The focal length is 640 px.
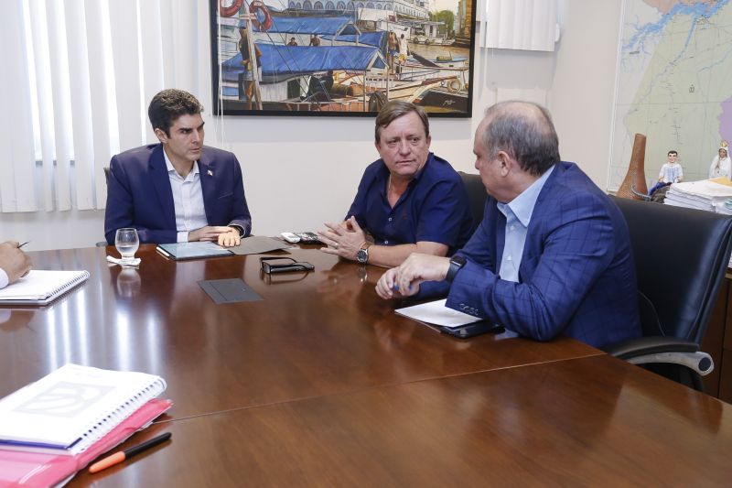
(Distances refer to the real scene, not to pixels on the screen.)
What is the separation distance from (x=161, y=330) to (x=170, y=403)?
45 cm

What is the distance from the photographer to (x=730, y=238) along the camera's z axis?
1646 mm

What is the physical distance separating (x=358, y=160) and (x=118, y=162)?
5.23ft

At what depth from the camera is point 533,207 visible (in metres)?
1.71

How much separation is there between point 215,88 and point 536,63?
7.50 ft

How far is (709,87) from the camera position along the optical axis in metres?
3.28

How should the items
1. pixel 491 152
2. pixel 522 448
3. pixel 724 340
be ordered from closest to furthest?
pixel 522 448, pixel 491 152, pixel 724 340

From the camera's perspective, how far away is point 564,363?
1304 millimetres

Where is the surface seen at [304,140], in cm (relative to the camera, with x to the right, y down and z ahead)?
(-37, -62, 388)

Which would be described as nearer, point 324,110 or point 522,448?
point 522,448

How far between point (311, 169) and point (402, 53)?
0.93 meters

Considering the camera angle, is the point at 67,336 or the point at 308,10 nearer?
the point at 67,336

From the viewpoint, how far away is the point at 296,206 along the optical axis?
3941 mm

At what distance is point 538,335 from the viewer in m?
1.43

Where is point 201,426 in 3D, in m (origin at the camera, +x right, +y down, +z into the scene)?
(-0.26, 0.28, 1.00)

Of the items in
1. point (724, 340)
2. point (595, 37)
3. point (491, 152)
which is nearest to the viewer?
point (491, 152)

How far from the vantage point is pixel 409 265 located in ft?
5.32

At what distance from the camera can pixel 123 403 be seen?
0.98m

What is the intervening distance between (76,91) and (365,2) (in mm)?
1705

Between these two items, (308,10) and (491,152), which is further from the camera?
(308,10)

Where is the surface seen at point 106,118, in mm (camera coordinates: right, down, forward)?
(-1361, -657, 3377)

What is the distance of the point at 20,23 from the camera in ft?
10.3

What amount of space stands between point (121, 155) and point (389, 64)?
5.90 feet
